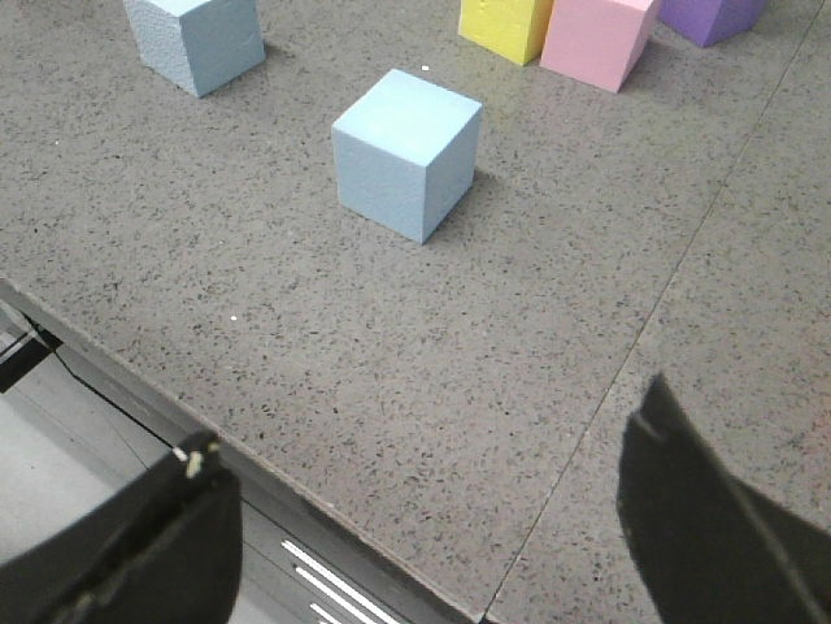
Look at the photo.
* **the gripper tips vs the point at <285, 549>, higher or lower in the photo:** higher
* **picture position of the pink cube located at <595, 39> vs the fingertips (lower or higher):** higher
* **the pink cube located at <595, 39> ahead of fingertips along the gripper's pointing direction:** 36.9 centimeters
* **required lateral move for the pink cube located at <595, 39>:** right
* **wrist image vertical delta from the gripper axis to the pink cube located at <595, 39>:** up 8.1 centimeters
